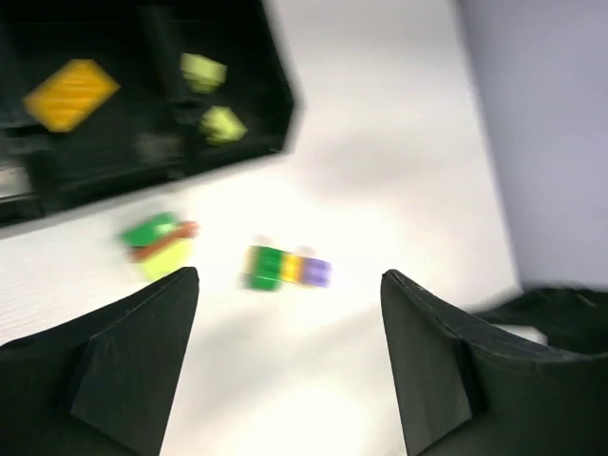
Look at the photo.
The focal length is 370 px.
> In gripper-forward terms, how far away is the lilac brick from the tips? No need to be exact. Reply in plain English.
In the gripper's forward direction, the gap from the tips to the lilac brick measures 16 cm.
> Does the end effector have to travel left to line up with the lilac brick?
No
